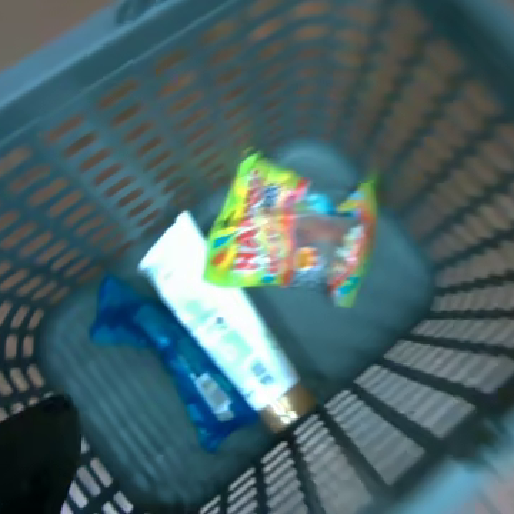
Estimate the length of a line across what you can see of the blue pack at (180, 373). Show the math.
Real size ≈ 17.9 cm
Endpoints: (98, 292), (238, 429)
Size in the image = √((238 − 98)² + (429 − 292)²) = 196 px
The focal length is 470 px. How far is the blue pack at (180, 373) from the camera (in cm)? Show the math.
Depth = focal length × real size ÷ size in the image = 470 × 17.9 ÷ 196 = 42.9 cm
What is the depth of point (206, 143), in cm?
38.0
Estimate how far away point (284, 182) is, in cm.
46.2
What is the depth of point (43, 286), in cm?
39.0
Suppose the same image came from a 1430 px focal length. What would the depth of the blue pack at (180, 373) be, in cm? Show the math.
Depth = focal length × real size ÷ size in the image = 1430 × 17.9 ÷ 196 = 130.6 cm
